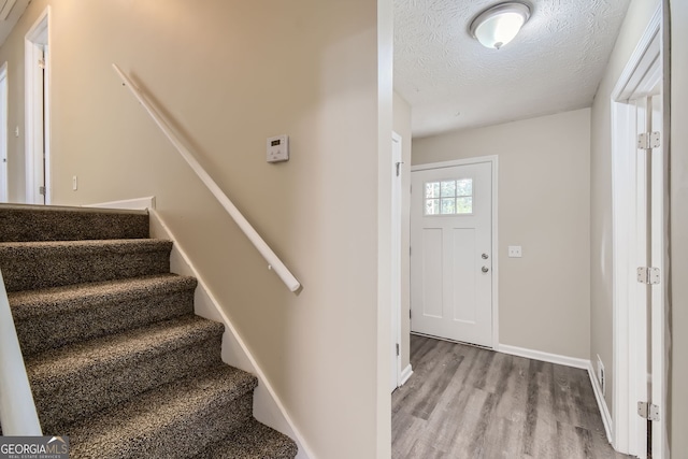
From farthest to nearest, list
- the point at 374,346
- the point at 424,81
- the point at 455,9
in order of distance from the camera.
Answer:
1. the point at 424,81
2. the point at 455,9
3. the point at 374,346

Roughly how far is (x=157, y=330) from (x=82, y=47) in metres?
2.47

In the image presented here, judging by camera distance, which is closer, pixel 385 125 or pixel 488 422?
pixel 385 125

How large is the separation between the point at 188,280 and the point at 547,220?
121 inches

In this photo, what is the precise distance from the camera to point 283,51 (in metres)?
1.27

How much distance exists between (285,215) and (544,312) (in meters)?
2.83

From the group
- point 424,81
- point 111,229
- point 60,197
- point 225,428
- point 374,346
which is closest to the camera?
point 374,346

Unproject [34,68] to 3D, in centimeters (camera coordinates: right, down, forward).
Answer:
(-299, -156, 288)

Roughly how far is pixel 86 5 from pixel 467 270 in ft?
13.5

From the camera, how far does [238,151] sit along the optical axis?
1.44 m

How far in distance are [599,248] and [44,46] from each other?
5288 mm

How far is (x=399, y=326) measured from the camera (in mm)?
2467

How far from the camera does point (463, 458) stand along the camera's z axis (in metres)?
1.65

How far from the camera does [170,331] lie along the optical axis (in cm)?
135

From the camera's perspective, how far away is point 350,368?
1.10 metres

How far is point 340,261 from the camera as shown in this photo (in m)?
1.12

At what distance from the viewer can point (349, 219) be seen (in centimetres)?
109

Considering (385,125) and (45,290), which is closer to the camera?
(385,125)

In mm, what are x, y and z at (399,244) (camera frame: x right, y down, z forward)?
(466, 127, 2502)

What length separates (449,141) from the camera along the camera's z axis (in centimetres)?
340

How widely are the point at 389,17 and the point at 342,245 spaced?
0.84 m

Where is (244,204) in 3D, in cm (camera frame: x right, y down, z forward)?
(-47, -12, 141)

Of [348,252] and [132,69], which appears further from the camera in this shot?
[132,69]
